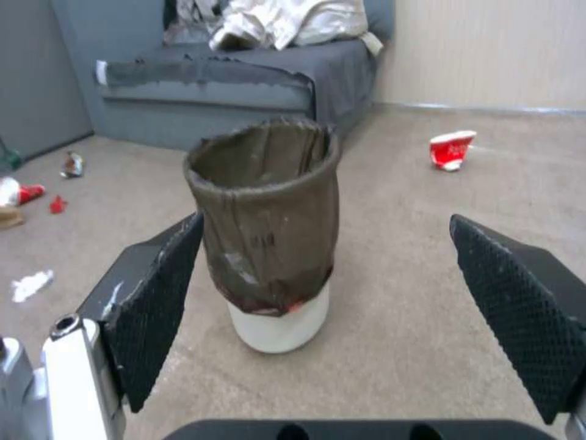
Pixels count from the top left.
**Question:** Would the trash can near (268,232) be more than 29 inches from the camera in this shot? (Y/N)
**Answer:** N

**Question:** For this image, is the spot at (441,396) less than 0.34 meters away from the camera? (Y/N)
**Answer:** N

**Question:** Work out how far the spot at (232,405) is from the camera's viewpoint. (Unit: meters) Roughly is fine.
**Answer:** 0.47 meters

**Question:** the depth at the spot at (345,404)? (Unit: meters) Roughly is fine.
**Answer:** 0.45 meters

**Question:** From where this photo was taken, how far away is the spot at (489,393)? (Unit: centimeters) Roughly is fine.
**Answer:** 44 centimeters

